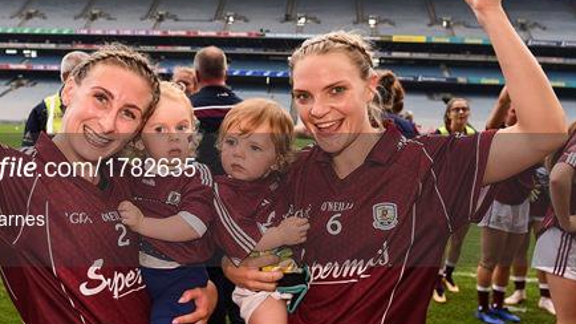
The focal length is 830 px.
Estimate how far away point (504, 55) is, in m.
1.609
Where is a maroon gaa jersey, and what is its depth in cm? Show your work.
Pixel: (181, 203)
Edges: (163, 177), (202, 262)
Apparent size = √((202 - 163)² + (262 - 177)²) = 94 px
True size ≈ 19.4 cm
Distance from the camera = focal length × true size / apparent size = 830 × 19.4 / 94 = 171.3 cm
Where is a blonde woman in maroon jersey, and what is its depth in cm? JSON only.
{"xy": [398, 175], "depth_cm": 172.8}
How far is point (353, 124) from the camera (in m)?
1.705
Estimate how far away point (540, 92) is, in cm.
159.2
